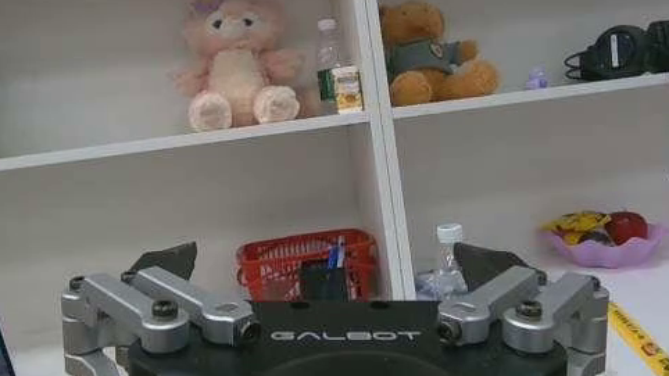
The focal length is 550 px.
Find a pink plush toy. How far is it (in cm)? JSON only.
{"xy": [238, 89], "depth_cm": 97.1}
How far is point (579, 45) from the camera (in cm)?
117.8
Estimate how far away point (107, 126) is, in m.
1.10
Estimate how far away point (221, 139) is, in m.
0.88
